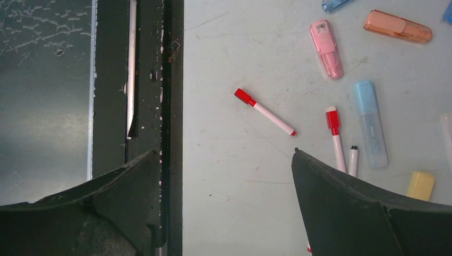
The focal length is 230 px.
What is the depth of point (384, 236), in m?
0.062
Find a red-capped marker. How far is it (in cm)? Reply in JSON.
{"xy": [331, 112], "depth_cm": 31.5}
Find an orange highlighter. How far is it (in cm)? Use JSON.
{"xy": [383, 23], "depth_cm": 30.9}
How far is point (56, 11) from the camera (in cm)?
39.8
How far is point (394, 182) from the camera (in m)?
0.309
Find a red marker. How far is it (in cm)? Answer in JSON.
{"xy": [240, 94], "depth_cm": 33.5}
